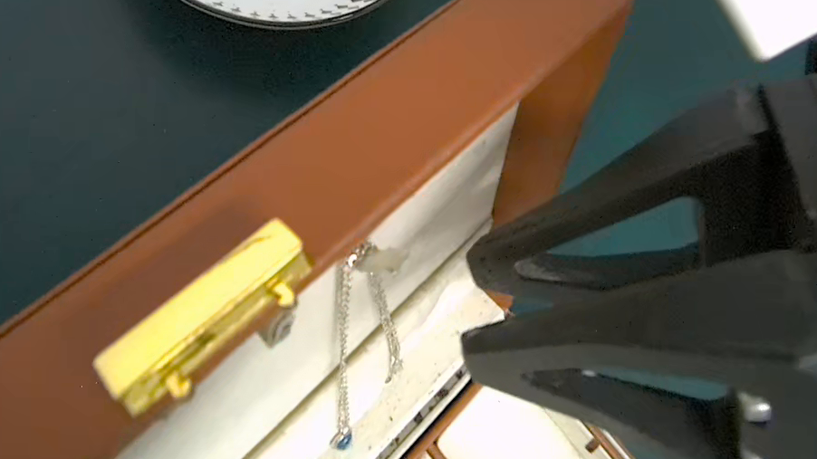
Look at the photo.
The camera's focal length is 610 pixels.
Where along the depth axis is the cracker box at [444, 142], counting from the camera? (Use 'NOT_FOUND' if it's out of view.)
NOT_FOUND
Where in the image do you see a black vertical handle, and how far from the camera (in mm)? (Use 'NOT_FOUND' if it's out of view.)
NOT_FOUND
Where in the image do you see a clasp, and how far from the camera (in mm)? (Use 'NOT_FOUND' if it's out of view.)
[202, 317], 90 mm
